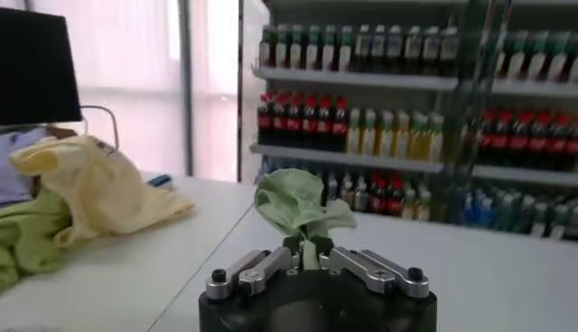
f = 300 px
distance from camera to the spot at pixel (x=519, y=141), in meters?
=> 1.2
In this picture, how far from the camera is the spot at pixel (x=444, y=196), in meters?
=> 1.3
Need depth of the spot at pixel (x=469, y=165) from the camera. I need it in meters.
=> 1.2
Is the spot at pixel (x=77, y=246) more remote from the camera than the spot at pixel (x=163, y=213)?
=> No.
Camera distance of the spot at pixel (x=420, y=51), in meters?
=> 1.2
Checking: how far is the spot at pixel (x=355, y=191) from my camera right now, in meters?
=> 1.4
